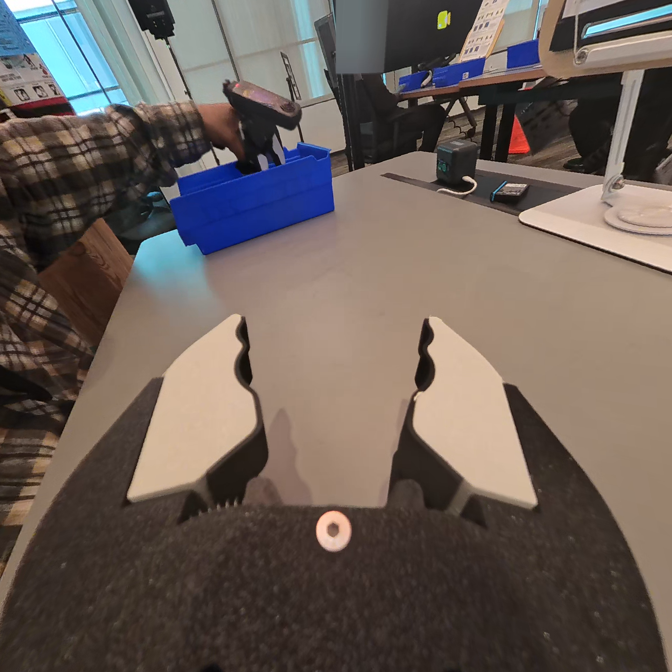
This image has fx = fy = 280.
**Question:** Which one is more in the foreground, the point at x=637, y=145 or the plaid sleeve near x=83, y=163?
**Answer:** plaid sleeve near x=83, y=163

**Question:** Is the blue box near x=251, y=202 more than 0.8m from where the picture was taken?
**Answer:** nope

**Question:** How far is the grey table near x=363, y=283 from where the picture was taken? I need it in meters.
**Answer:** 0.344

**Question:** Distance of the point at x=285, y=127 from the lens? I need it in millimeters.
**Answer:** 475

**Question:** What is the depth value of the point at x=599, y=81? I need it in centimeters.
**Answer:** 123.9

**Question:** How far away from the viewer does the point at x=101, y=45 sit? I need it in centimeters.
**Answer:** 318.6

